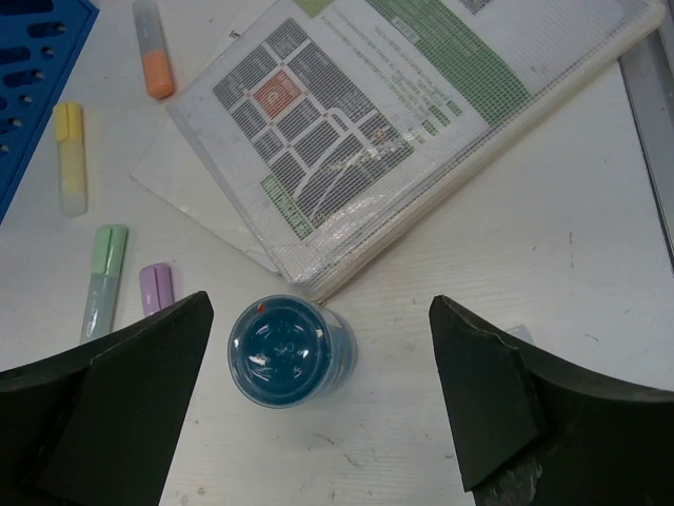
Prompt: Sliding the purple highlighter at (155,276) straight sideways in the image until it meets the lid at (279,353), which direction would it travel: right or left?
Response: right

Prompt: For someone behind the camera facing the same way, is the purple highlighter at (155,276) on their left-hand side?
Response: yes

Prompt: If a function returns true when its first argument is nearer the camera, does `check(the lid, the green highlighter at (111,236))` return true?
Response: yes

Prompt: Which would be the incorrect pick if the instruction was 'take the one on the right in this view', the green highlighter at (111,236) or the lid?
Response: the green highlighter

